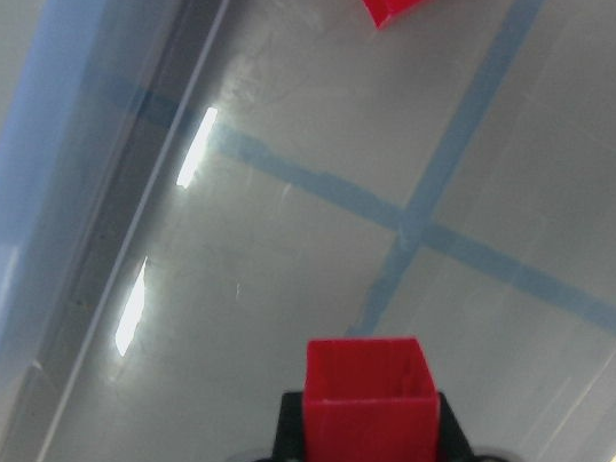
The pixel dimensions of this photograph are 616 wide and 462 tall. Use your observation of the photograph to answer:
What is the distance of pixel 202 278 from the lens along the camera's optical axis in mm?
199

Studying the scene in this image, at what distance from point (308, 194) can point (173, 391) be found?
0.313ft

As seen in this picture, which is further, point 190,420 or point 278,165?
point 190,420

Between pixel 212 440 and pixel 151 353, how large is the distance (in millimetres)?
45

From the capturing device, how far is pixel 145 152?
0.611 feet

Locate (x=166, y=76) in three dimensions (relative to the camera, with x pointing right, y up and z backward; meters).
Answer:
(-0.047, 0.052, -0.179)

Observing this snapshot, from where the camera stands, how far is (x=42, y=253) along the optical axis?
0.580 ft

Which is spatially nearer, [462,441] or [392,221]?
[462,441]

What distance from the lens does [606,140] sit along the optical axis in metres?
0.188

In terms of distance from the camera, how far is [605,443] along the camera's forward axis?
22.0 cm

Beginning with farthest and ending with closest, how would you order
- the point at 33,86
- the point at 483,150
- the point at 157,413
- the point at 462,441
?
the point at 157,413 → the point at 483,150 → the point at 33,86 → the point at 462,441

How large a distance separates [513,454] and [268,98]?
6.91 inches

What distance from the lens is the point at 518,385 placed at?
8.37 inches

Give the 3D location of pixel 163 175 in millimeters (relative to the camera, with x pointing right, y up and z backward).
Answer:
(-51, 20, -189)

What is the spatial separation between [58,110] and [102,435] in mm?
130

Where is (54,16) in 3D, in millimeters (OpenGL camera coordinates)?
(-75, 64, -160)

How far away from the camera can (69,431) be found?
21.5cm

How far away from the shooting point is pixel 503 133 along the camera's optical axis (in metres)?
0.187

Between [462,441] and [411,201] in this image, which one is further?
[411,201]

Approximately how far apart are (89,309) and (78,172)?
56 mm

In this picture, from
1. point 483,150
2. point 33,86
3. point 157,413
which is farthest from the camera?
point 157,413

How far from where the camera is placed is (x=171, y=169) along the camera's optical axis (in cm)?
18.8

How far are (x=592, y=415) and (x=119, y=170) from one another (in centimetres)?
21.0
